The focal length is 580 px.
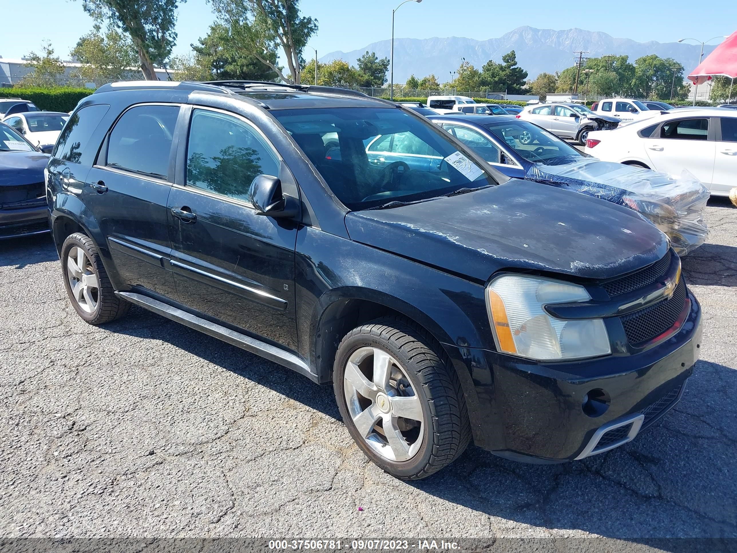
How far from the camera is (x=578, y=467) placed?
114 inches

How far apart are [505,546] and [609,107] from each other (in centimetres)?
2980

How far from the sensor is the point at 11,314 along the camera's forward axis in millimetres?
5016

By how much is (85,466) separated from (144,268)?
55.7 inches

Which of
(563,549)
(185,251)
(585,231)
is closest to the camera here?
(563,549)

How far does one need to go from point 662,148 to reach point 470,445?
25.6 ft

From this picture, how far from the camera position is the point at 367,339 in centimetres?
269

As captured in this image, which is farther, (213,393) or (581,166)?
(581,166)

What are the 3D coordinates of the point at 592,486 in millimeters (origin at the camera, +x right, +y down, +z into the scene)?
(1067, 999, 2762)

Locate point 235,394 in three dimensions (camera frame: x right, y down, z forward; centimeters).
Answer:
(-83, 74, 364)

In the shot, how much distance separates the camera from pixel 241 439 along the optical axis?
10.4ft

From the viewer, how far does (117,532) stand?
8.20ft

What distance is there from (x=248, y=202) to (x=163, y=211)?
743 mm

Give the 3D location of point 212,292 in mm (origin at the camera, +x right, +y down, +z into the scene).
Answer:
(-936, 97, 3479)

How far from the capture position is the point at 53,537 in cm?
247

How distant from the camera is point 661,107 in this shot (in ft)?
104

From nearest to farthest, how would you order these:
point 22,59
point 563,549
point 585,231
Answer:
point 563,549
point 585,231
point 22,59

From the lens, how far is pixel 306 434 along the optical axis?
10.5 ft

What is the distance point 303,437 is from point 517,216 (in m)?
1.65

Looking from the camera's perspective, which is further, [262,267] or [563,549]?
[262,267]

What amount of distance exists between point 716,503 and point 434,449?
1293mm

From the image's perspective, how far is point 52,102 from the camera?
33.0m

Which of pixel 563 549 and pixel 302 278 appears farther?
pixel 302 278
